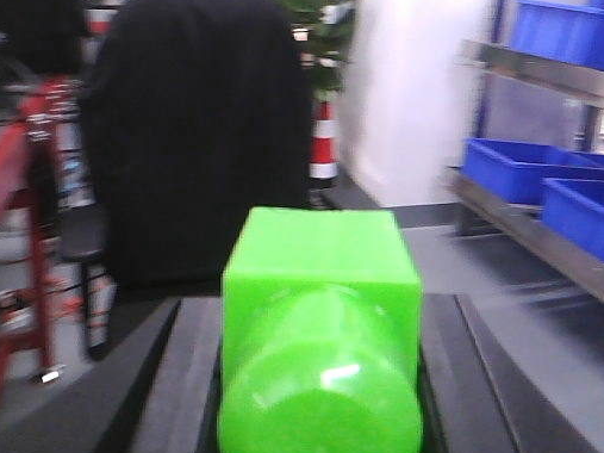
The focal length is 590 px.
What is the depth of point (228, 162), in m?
1.400
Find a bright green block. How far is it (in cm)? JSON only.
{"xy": [321, 253], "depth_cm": 9.4}
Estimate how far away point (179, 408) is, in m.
0.081
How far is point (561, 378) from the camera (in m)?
1.821
